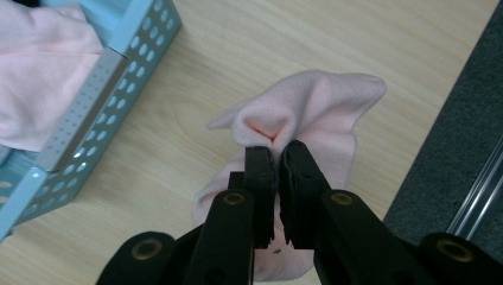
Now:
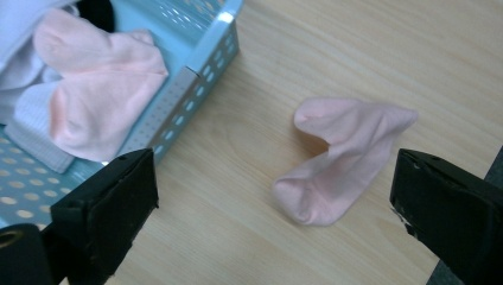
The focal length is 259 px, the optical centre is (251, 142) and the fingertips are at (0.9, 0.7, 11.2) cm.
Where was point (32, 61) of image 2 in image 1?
out of view
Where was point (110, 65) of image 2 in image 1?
[36, 45]
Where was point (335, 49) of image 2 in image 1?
[281, 21]
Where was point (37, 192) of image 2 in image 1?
out of view
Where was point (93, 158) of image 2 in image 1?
[31, 148]
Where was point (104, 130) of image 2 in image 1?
[39, 117]
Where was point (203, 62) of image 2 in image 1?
[129, 40]
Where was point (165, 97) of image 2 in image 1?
[89, 82]
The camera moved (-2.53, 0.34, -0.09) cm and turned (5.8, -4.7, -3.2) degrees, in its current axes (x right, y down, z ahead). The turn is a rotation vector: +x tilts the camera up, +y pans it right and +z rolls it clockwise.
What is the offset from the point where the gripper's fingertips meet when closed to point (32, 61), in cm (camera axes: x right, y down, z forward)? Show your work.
Match in image 1: out of view, so can't triangulate
Depth by eye ≈ 22.9 cm
Right of the camera = (x - centre x) × depth / focal length = (32 - 251) × 22.9 / 259 = -19.4 cm
Down from the camera = (y - centre y) × depth / focal length = (61 - 142) × 22.9 / 259 = -7.2 cm
Offset = (right, down, depth) - fingertips = (-19.4, -7.2, 22.9) - (0.9, 0.7, 11.2) = (-20.3, -7.9, 11.7) cm
If I closed now, would that point be between the fingertips? no
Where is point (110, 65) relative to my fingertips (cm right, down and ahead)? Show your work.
Match in image 1: (36, 45)
Lens distortion: small
Without the rotation = (36, 45) rotated by (-5.8, 4.7, 3.2) degrees = (80, 69)
Parallax in x = 80 - 110 = -30 px
Pixels from centre = 80 - 251 = -171 px
Depth = (focal length × move right - pixels from centre × move ahead) / parallax = (259 × (-2.53) - (-171) × (-0.09)) / (-30) = (-655.27 - 15.39) / (-30) = -670.66 / (-30) = 22.4 cm
Right of the camera = (x - centre x) × depth / focal length = (110 - 251) × 22.4 / 259 = -12.2 cm
Down from the camera = (y - centre y) × depth / focal length = (65 - 142) × 22.4 / 259 = -6.7 cm
Offset = (right, down, depth) - fingertips = (-12.2, -6.7, 22.4) - (0.9, 0.7, 11.2) = (-13.1, -7.4, 11.2) cm
If I closed now, would that point be between the fingertips? no
